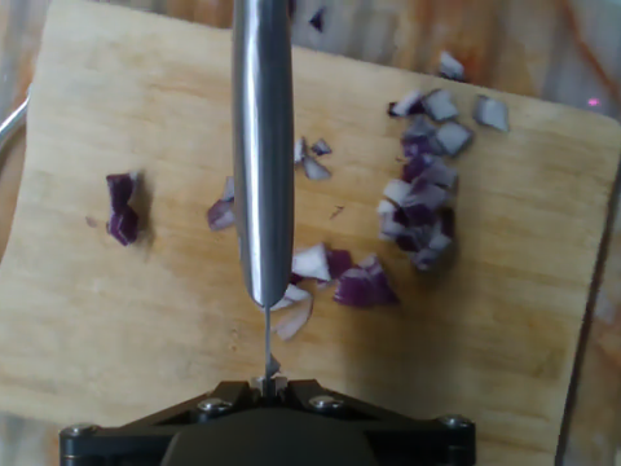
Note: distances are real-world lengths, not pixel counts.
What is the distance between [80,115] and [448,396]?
261 millimetres

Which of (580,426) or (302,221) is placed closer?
(302,221)

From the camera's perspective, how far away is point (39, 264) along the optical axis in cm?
32.1

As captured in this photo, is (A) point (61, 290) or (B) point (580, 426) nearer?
(A) point (61, 290)

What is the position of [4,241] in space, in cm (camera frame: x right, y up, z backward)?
(-17.9, -0.5, -33.5)

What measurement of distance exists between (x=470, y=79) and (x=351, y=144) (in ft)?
0.280

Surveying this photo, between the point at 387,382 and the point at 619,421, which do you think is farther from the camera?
the point at 619,421

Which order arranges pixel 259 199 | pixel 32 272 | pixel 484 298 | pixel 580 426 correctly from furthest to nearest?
pixel 580 426
pixel 484 298
pixel 32 272
pixel 259 199

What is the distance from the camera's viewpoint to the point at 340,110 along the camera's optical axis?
1.082ft

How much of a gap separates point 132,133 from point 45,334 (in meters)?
0.122

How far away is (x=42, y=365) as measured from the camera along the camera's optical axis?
0.323m

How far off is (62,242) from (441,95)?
0.226m

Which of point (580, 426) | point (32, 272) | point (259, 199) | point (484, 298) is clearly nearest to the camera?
point (259, 199)

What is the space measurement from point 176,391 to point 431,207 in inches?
6.91

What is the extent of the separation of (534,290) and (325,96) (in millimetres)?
163

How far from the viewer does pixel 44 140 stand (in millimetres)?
318

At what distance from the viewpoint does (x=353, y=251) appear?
0.333m

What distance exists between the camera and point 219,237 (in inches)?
12.88

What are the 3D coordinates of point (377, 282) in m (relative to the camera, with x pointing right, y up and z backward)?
(0.037, -0.028, -0.332)

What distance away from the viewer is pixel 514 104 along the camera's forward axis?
337 mm

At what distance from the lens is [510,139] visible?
0.337 metres

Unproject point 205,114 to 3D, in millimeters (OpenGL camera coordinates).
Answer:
(-59, 66, -324)

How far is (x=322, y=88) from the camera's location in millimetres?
329
